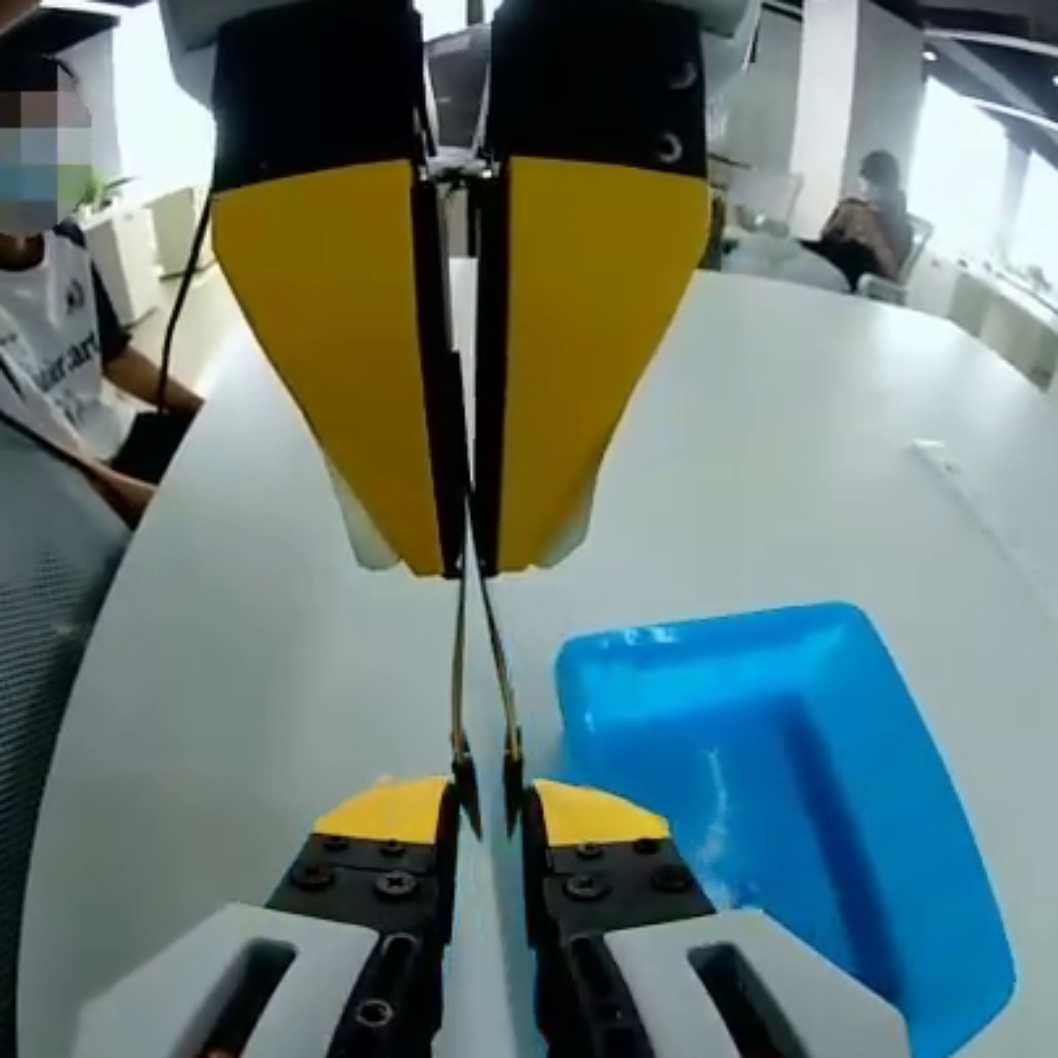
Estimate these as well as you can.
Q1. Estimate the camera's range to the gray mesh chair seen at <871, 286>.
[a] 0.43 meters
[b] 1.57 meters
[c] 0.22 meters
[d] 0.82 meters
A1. [b]

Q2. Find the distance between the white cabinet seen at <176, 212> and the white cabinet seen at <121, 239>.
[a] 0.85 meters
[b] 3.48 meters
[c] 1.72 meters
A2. [a]

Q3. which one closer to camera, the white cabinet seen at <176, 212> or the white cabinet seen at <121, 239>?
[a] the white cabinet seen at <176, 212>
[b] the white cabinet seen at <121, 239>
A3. [b]

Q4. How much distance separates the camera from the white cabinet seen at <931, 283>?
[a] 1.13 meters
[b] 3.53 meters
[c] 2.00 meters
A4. [c]

